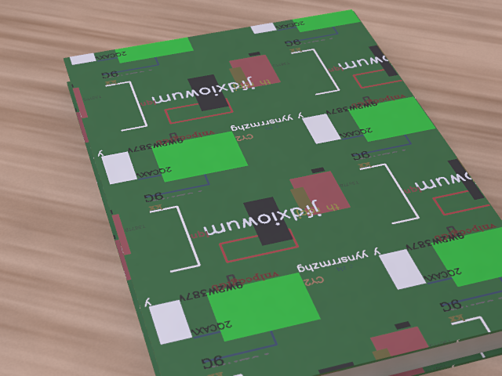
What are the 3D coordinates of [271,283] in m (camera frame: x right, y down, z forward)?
(0.006, 0.030, 0.337)

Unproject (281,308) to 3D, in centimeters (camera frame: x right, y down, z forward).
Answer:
(0.9, 3.7, 32.9)

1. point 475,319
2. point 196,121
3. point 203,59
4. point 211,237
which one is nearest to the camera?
point 475,319

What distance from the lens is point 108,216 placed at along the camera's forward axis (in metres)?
0.377

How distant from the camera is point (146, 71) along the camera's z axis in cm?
42.3

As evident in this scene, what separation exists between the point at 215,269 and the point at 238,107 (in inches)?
3.36

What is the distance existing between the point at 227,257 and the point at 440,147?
94 millimetres

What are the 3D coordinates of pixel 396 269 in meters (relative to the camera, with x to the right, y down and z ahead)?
(0.046, 0.026, 0.341)

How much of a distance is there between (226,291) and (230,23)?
0.172 meters

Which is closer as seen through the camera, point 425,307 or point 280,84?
point 425,307

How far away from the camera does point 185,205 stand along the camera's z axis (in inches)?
14.34

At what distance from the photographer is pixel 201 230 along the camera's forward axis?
13.98 inches

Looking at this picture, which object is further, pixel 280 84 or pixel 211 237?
pixel 280 84

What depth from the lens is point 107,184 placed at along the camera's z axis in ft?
1.222

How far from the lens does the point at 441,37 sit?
46.4 centimetres

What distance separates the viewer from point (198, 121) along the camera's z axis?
0.399 metres

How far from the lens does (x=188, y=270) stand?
34.1 cm

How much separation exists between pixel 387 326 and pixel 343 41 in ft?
0.502

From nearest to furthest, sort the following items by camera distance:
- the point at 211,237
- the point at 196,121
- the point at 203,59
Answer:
1. the point at 211,237
2. the point at 196,121
3. the point at 203,59

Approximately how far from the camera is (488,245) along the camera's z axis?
0.349m

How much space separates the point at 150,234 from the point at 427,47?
0.168 metres

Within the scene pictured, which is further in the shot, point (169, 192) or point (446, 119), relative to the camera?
point (446, 119)

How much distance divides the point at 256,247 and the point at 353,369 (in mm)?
55
